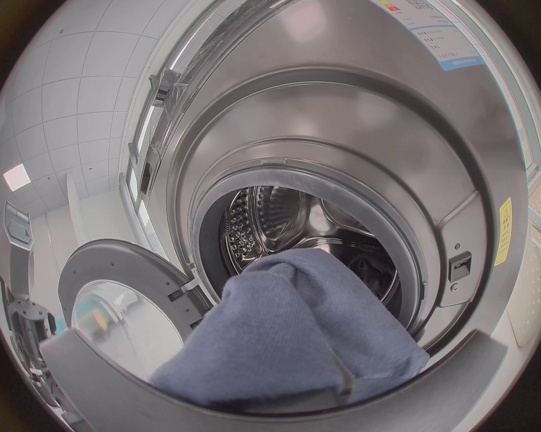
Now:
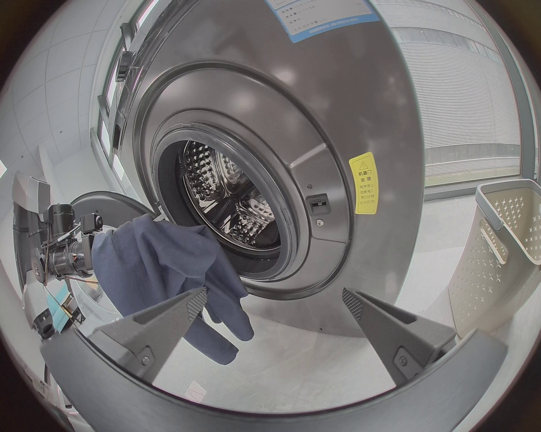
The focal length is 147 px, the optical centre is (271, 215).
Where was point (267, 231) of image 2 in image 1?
hidden
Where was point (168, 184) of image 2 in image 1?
[209, 244]
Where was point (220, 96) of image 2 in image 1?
[337, 120]
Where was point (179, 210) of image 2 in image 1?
[219, 277]
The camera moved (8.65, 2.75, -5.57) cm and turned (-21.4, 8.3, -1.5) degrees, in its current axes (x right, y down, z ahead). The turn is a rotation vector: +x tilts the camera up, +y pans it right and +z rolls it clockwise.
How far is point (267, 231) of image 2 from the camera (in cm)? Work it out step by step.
In image 1: hidden, so can't triangulate
Estimated depth: about 39.5 cm
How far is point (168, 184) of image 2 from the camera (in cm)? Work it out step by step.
In image 1: (209, 244)
Lens distortion: too large to triangulate
Estimated depth: about 27.6 cm
